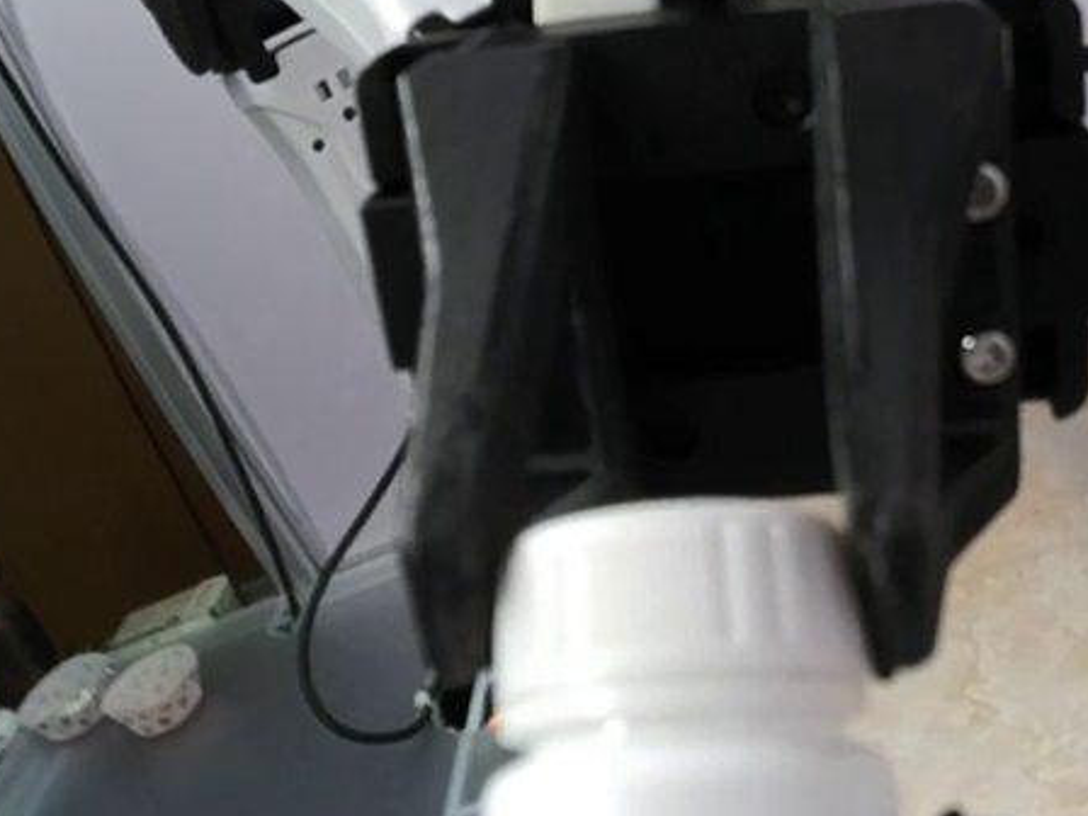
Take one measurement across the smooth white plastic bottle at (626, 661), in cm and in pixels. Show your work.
Real size ≈ 2.8 cm
Opposite edges: (496, 661), (865, 661)
Size in pixels = 865 − 496 = 369 px
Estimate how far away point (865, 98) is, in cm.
13.0
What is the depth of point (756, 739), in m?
0.08
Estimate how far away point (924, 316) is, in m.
0.10
